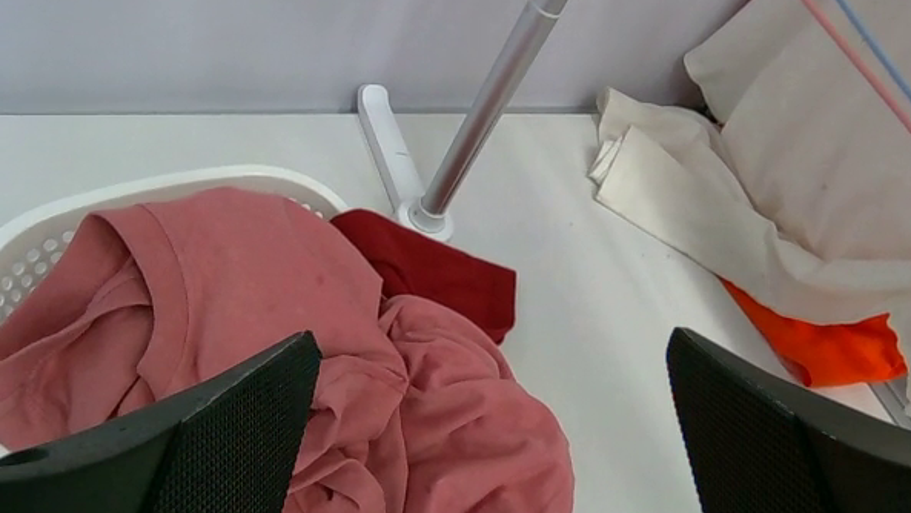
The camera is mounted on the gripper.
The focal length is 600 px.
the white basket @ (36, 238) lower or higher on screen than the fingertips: higher
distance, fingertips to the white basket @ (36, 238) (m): 0.364
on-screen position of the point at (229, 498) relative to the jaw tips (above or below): below
